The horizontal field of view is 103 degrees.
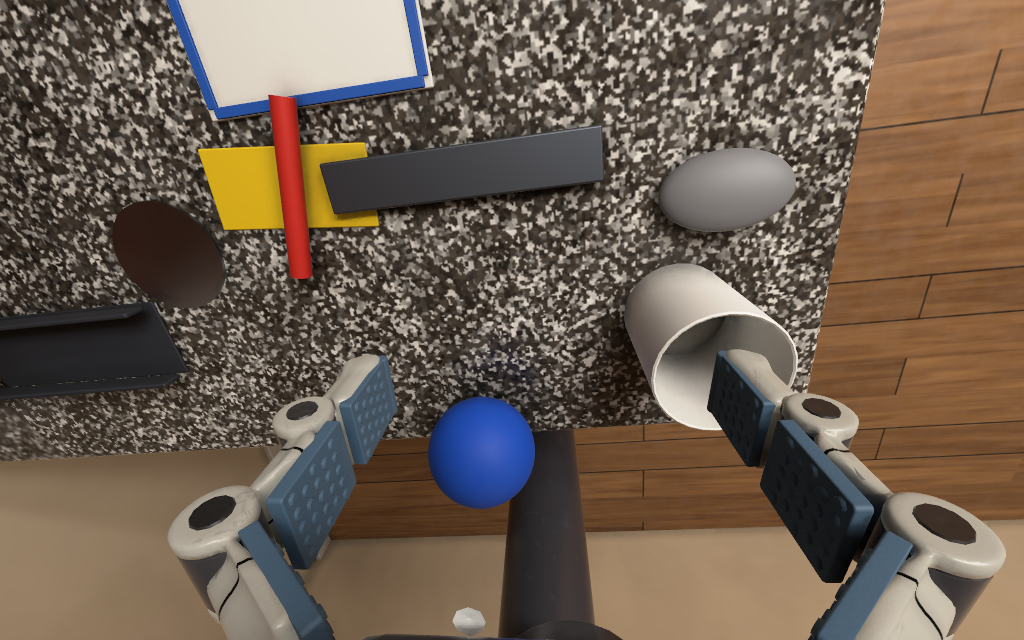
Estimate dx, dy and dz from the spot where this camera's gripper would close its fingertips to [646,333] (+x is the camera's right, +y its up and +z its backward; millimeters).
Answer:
(86, 11, -158)

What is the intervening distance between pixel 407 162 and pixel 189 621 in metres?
1.439

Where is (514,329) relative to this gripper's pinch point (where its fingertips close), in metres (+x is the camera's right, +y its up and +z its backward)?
(-0.010, 0.011, -0.244)

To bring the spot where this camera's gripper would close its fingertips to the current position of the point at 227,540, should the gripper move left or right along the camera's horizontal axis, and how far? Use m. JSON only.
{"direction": "left", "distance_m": 0.064}

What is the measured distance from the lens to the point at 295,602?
2.53 inches

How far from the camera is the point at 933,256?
3.545 ft

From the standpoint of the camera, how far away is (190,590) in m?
1.100

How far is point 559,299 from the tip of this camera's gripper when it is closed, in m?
0.234

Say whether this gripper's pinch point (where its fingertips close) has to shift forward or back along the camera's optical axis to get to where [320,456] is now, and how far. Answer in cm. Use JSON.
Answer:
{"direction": "back", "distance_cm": 4.1}

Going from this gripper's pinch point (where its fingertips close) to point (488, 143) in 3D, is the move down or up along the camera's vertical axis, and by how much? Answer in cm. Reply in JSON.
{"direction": "up", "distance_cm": 15.3}

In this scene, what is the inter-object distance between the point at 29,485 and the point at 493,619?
4.061 ft

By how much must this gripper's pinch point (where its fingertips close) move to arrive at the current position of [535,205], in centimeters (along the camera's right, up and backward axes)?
(0.7, 11.4, -19.6)

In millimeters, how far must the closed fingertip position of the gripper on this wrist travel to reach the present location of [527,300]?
234

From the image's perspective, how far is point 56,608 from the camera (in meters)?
0.817

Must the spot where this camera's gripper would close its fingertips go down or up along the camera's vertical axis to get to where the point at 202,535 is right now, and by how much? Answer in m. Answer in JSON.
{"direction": "down", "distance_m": 0.019}

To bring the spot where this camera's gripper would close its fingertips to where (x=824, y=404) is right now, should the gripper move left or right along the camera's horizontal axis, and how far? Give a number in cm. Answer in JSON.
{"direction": "right", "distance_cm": 6.4}

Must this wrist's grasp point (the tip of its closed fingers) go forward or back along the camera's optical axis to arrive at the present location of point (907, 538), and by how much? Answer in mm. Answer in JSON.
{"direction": "back", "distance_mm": 69}

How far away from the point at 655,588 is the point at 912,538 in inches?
63.96

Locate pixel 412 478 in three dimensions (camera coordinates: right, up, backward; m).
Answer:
(-0.376, -0.599, -1.539)

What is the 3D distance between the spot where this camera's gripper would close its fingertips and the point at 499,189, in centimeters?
21.9
